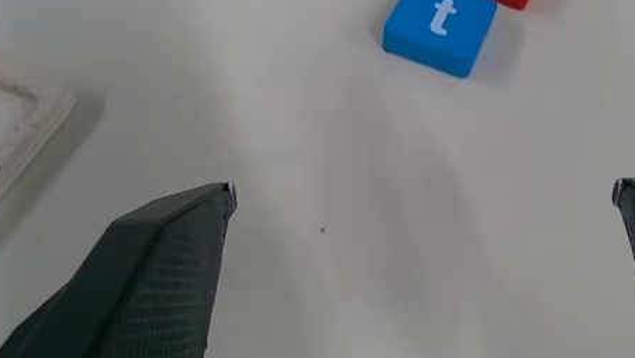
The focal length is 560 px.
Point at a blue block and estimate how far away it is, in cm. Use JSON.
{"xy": [438, 27], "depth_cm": 18.8}
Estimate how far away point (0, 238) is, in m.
0.150
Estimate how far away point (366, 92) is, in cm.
18.3
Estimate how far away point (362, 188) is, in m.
0.164
